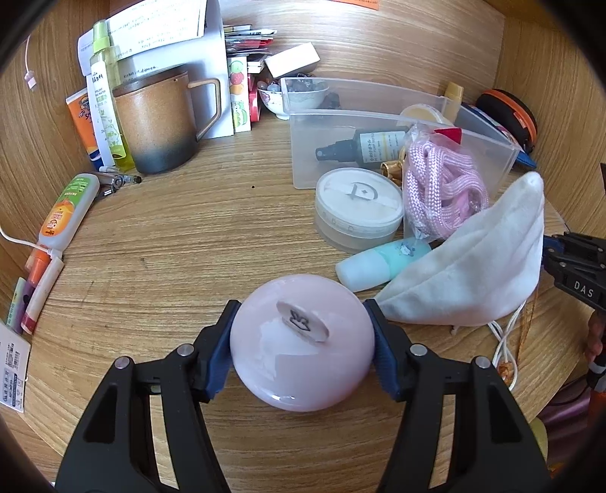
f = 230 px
What distance is the point at [351, 184] from the camera at? Round it.
Answer: 16 cm
How far into the scene is the point at [261, 242], counting from the camera? Round it.
Answer: 16 cm
closer to camera: the point at [440, 83] or the point at [443, 244]?
Answer: The point at [443, 244]
Work out how much farther the point at [352, 289] lies from the camera than the point at [201, 381] does. Round it.
Answer: 7 cm
What's the straight distance from the point at [201, 381] over to the point at [214, 308]? Round it.
Answer: 7 cm
Can you estimate how far the point at [351, 184] is from the point at [443, 244]? Round it.
Answer: 8 cm
What is the depth value of the point at [214, 308]? Round it.
Answer: 13 cm
What is the distance between the point at [440, 83] and the point at [352, 289], measured point to point? Round it.
Answer: 48 cm
